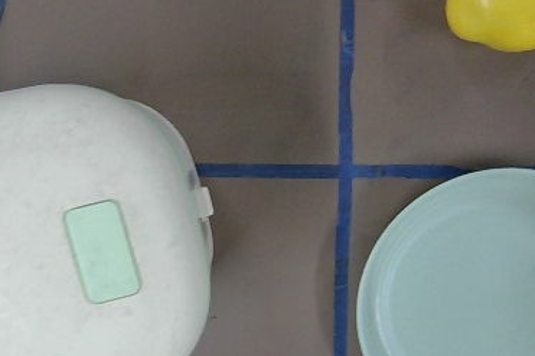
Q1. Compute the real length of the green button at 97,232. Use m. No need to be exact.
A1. About 0.04 metres.

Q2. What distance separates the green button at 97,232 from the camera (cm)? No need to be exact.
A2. About 30 centimetres.

